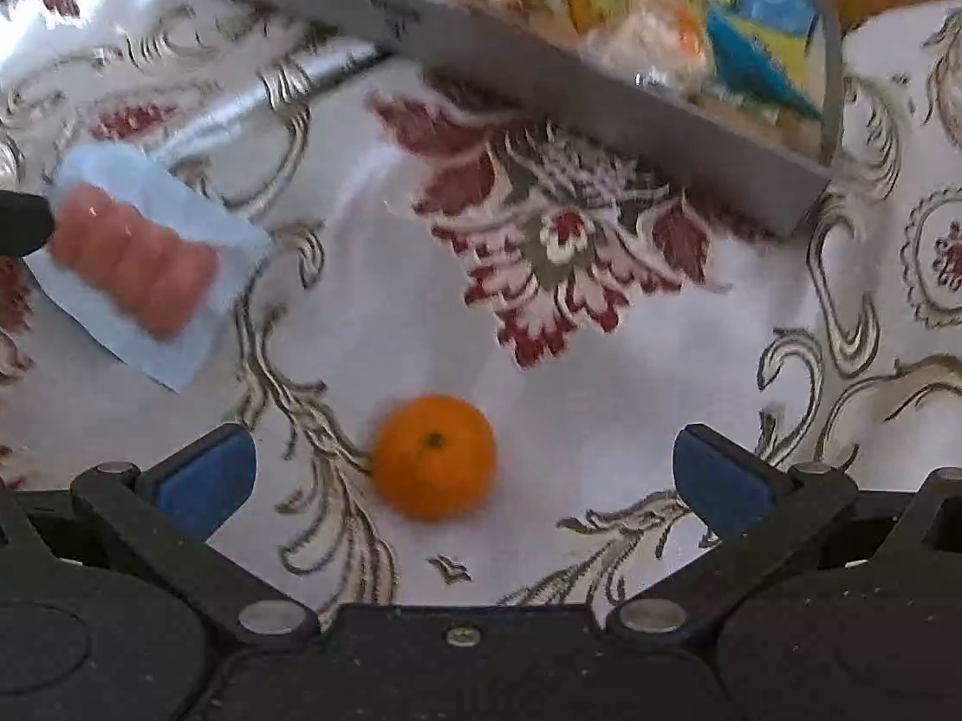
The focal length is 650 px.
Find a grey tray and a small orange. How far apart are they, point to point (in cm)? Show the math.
Grey tray: at (482, 48), depth ≈ 24.3 cm
Small orange: at (432, 454), depth ≈ 17.6 cm
Offset across the image ≈ 13.9 cm
Depth offset = 24.3 - 17.6 = 6.7 cm
Distance = √(offset across the image² + depth offset²) = √(13.9² + 6.7²) = 15.4 cm
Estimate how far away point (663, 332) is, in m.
0.21
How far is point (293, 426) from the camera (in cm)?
19.5
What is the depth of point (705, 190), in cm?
23.6
